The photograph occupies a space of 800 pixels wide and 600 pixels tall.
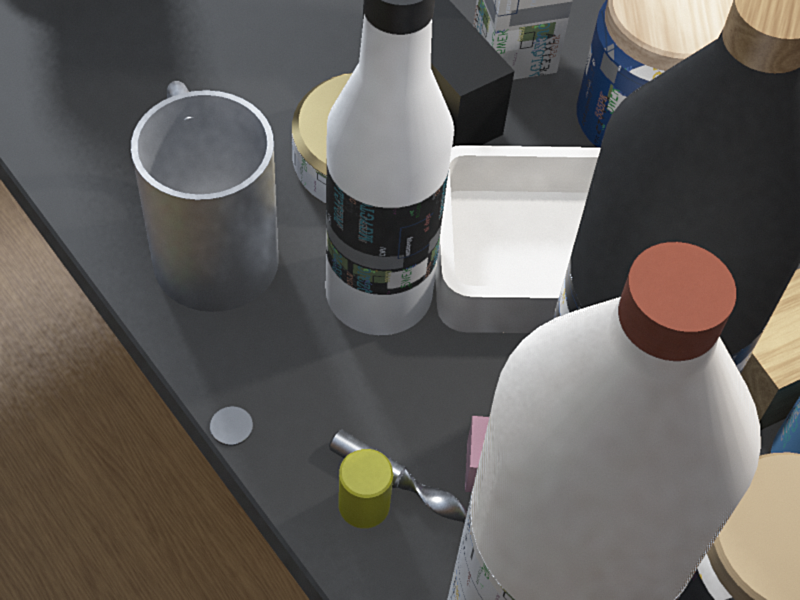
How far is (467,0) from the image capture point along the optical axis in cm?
86.1

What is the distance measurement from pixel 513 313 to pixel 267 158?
0.16 metres

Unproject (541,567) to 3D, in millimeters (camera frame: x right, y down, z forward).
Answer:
(48, 90, 441)

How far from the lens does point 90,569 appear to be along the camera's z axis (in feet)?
5.14

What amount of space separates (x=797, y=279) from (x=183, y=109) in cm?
33.4

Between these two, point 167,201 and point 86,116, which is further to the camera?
point 86,116

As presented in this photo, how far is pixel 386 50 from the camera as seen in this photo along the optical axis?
55.3cm

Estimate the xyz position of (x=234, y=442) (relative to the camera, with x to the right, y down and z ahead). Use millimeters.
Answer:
(-85, 73, 672)

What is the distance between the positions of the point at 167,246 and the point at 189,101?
76mm

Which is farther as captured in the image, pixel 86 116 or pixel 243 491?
pixel 86 116

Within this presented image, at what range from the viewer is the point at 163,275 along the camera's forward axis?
0.71 meters

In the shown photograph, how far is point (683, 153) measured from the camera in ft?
1.50

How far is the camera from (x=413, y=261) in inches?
26.10

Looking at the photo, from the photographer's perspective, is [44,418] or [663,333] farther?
[44,418]

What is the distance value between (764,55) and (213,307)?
37.3 cm

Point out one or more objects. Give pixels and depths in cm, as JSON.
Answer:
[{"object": "cylinder", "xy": [365, 488], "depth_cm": 62.2}]

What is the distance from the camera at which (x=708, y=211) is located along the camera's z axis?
0.46 m

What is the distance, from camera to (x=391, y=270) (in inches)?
26.10
